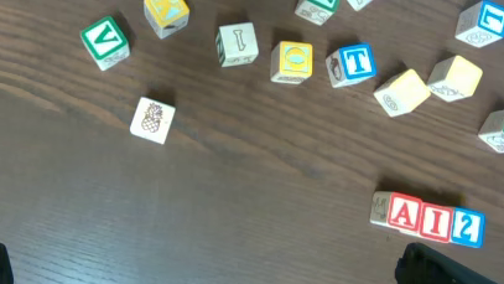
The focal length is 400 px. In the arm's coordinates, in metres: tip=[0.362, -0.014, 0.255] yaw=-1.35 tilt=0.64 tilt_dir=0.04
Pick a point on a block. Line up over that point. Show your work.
Block: pixel (483, 24)
Spot straight below the gripper: (158, 214)
Gap right in the image ~ 0.302 m
Gap up in the image ~ 0.178 m
Image right, in the arm's axes = (cos(yaw), sin(yaw)) = (cos(-1.35), sin(-1.35)) = (0.219, -0.976)
Image up, in the arm's axes = (-sin(yaw), cos(yaw)) = (0.976, 0.219)
Move = gap right * image right + gap up * image up = 0.302 * (0.219, -0.976) + 0.178 * (0.976, 0.219) = (0.240, -0.256) m
New position = tip + move = (0.362, -0.014) + (0.240, -0.256) = (0.602, -0.270) m
Length of the move = sqrt(0.240**2 + (-0.256)**2) = 0.351 m
Lined up before moving (within 0.02 m)? 0.351 >= 0.02, so no
